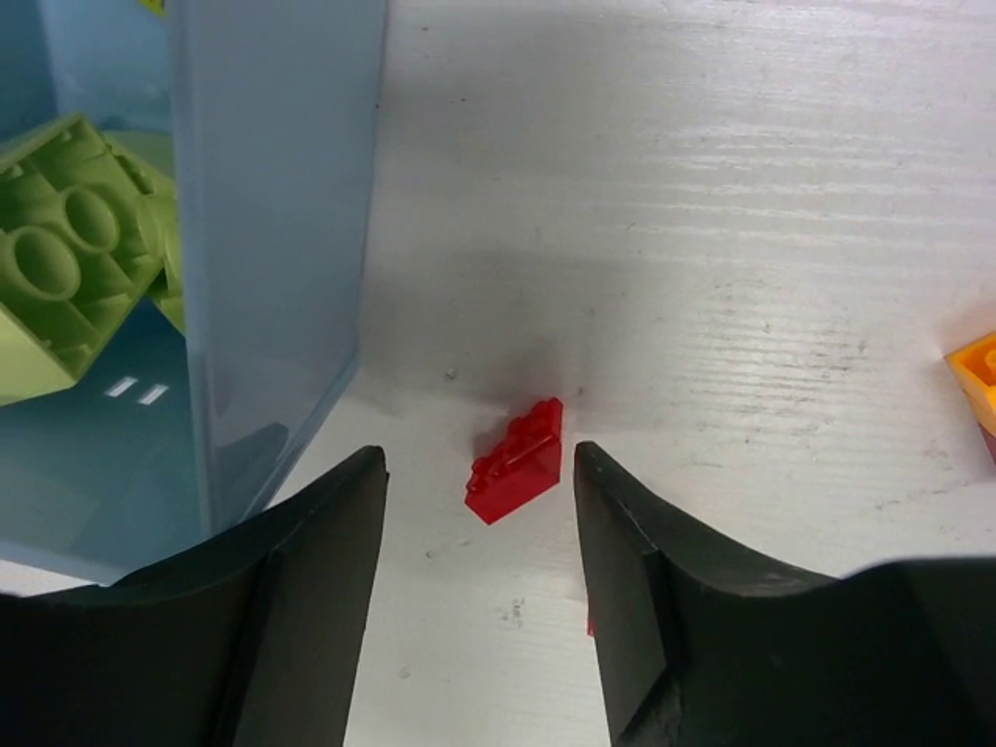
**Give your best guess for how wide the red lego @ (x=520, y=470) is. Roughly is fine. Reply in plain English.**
It's about 17 mm across.

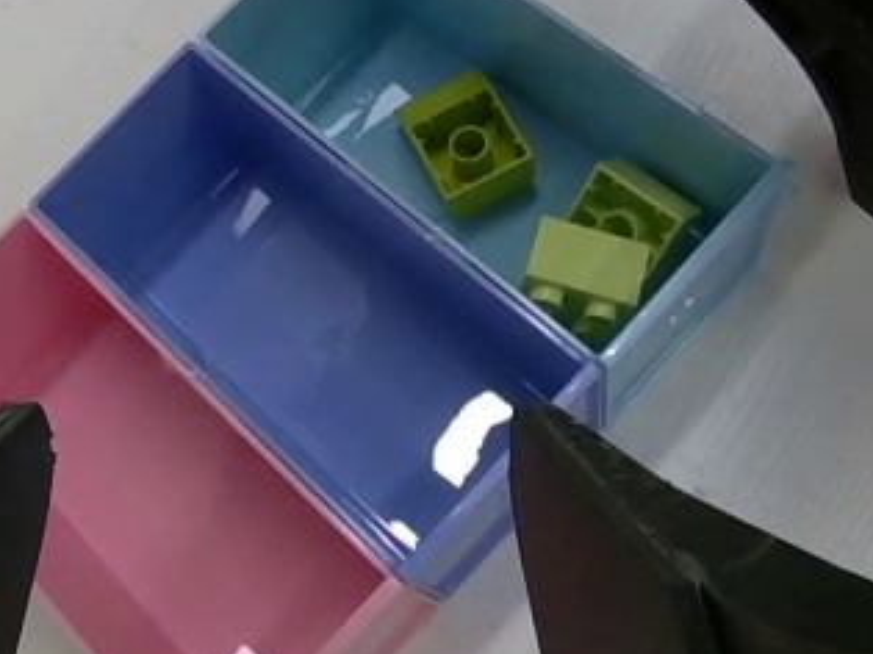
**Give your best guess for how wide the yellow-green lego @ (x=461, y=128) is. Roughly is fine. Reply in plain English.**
It's about 32 mm across.

